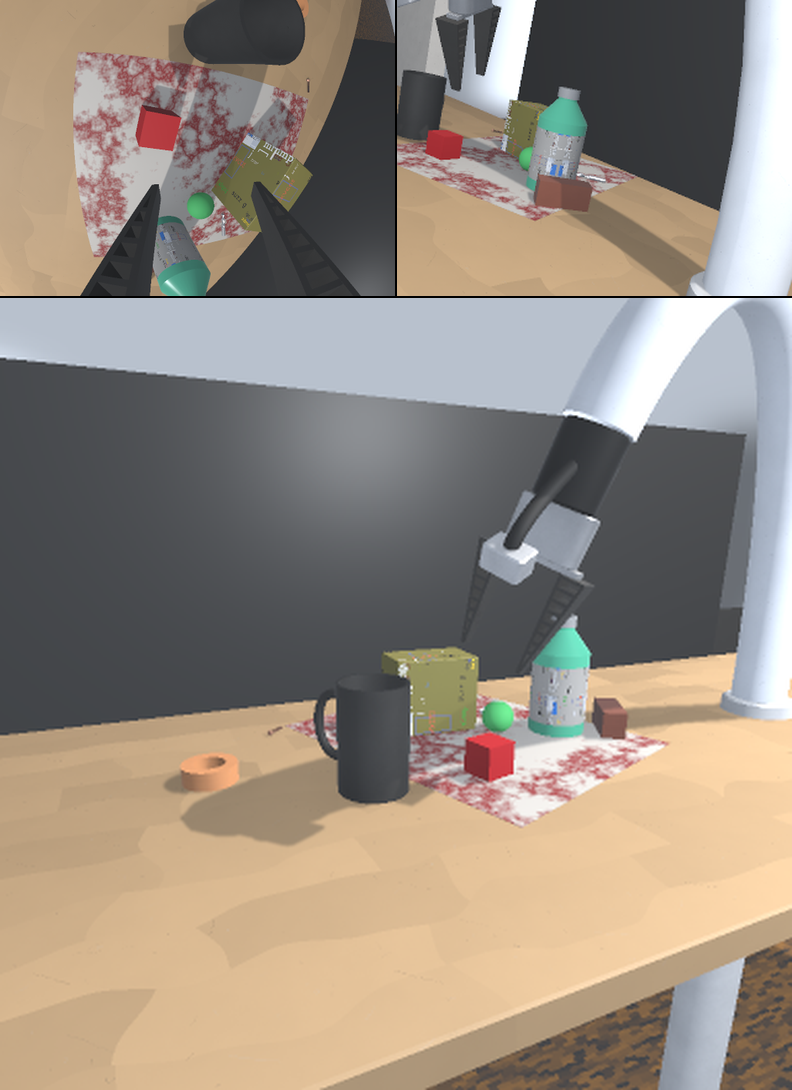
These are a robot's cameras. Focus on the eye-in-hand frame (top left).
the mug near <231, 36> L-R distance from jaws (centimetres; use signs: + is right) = +2.0
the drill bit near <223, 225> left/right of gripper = right
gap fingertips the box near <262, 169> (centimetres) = 13.0
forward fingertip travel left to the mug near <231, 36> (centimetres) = 4.5
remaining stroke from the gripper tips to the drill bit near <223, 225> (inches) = 5.0
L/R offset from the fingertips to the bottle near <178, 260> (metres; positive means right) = -0.029
